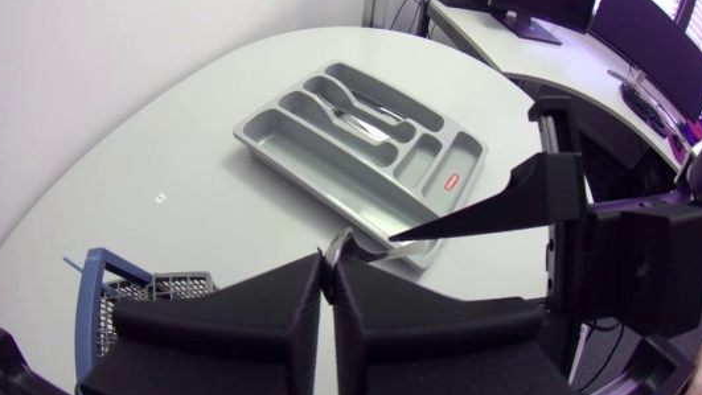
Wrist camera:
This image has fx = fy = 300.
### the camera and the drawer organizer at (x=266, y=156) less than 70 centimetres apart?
yes

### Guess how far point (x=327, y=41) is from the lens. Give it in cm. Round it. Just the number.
73

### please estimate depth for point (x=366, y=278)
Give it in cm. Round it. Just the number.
7

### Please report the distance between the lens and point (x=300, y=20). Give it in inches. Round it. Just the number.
34

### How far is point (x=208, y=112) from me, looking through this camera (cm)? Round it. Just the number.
54

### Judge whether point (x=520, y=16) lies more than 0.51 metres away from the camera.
yes

